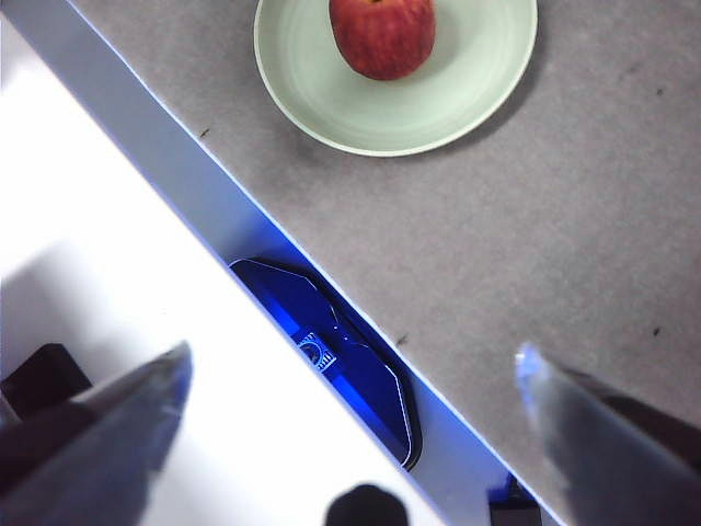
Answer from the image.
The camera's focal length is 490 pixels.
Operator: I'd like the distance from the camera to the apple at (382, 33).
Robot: Roughly 304 mm from the viewpoint.
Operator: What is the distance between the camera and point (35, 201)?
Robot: It's roughly 394 mm from the lens.
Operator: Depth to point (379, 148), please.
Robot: Estimated at 351 mm.
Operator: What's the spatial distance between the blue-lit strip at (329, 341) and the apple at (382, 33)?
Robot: Roughly 738 mm in a straight line.
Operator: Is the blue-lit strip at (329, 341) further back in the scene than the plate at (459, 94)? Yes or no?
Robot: yes
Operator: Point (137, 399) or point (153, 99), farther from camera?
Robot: The more distant is point (153, 99).
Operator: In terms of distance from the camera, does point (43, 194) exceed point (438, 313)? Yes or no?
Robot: yes
